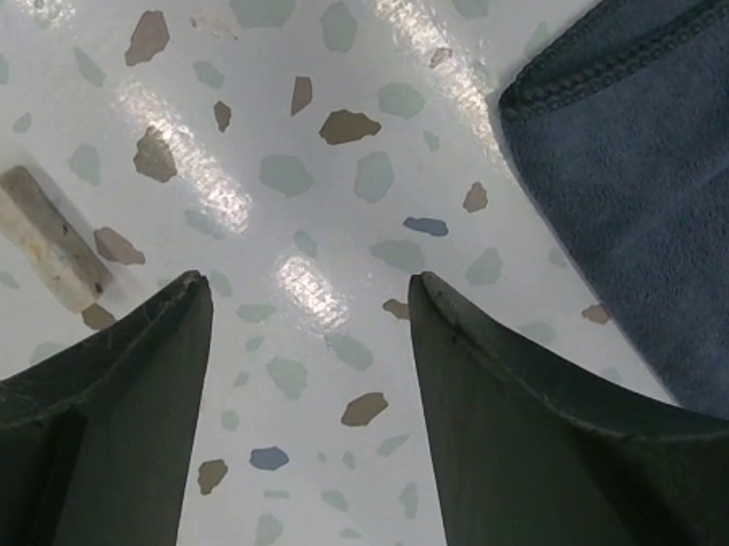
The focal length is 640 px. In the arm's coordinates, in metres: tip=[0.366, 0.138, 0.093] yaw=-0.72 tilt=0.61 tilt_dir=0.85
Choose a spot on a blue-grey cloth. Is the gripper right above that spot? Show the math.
Blue-grey cloth: pixel (661, 125)
Going straight down, the gripper lands at: (311, 196)
Offset right in the image ≈ 0.117 m
Offset up in the image ≈ 0.028 m
Image right, in the arm's axes = (cos(yaw), sin(yaw)) = (cos(-0.72), sin(-0.72)) = (0.752, -0.659)
Image up, in the arm's axes = (-sin(yaw), cos(yaw)) = (0.659, 0.752)
Move = offset right * image right + offset up * image up = 0.117 * (0.752, -0.659) + 0.028 * (0.659, 0.752) = (0.106, -0.056) m
Target = tip + move = (0.366, 0.138) + (0.106, -0.056) = (0.472, 0.082) m
Distance to move = sqrt(0.106^2 + (-0.056)^2) = 0.120 m
Lined up (within 0.02 m)? 0.120 >= 0.02, so no
